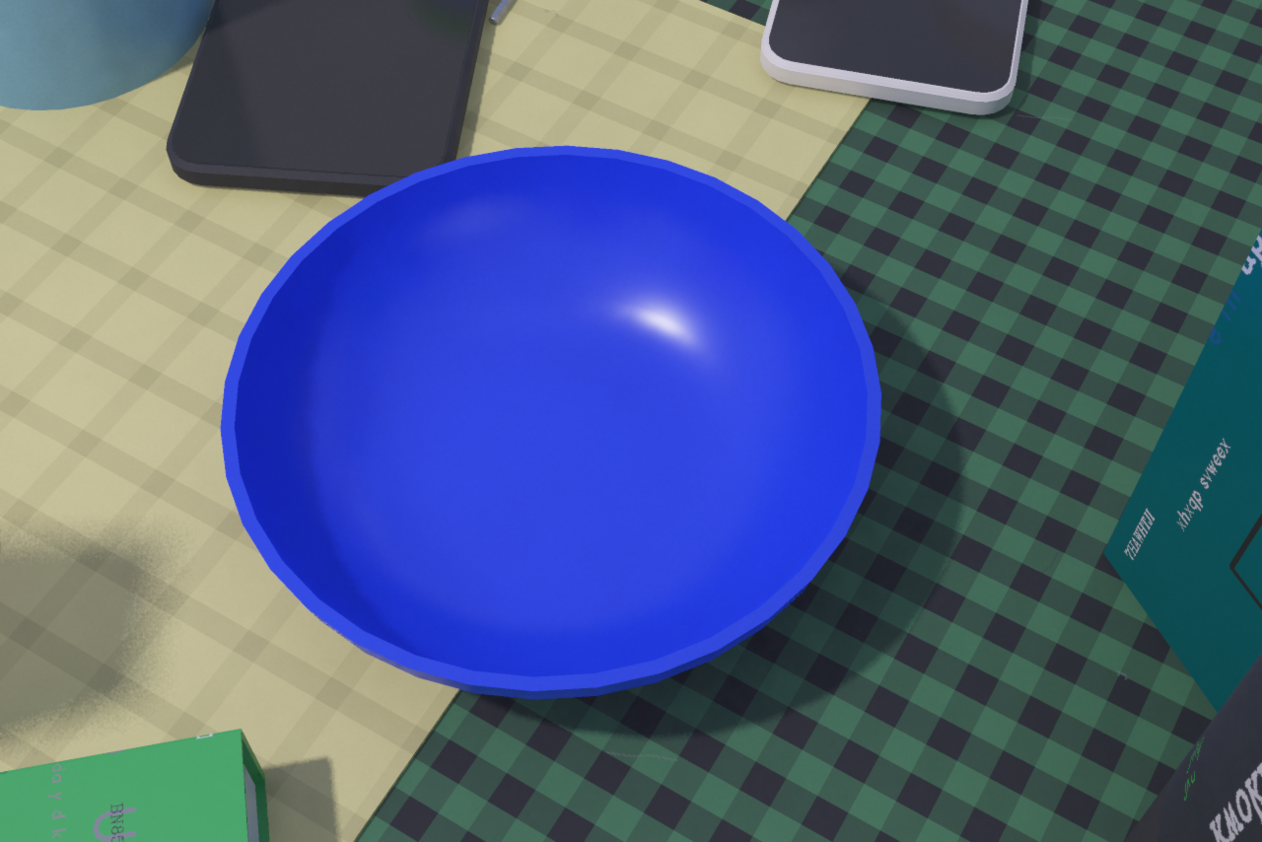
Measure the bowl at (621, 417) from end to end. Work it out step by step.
Actual size ≈ 14.2 cm
Edge pixels: (222, 442), (880, 402)
Size in the image = √((880 − 222)² + (442 − 402)²) = 659 px
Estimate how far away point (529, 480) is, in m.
0.380
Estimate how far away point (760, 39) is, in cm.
46.7
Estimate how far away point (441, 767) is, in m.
0.346
